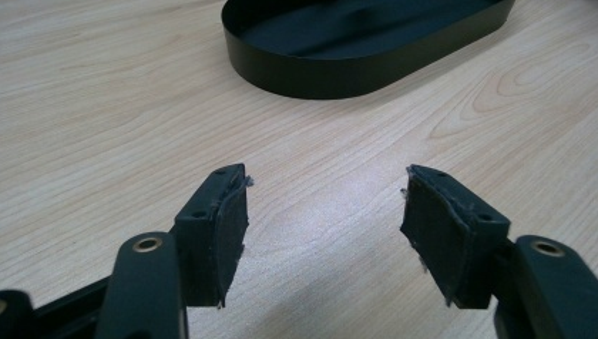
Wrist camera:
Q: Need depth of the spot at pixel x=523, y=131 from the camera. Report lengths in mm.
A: 191
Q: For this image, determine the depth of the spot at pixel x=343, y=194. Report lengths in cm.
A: 16.2
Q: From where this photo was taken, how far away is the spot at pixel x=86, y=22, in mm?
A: 301
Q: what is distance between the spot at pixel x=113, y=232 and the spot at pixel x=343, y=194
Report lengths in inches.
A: 4.5
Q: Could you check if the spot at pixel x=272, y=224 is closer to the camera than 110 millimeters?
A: No.
